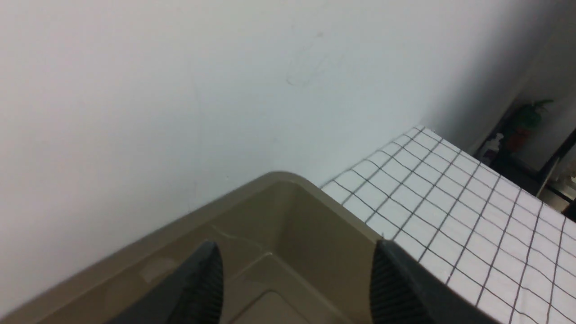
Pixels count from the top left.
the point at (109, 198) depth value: 25 cm.
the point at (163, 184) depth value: 29 cm.
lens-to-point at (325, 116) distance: 43 cm.
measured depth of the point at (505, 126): 232 cm.
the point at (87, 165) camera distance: 22 cm.
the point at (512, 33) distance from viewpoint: 91 cm.
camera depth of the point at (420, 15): 45 cm.
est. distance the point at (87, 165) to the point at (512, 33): 96 cm.
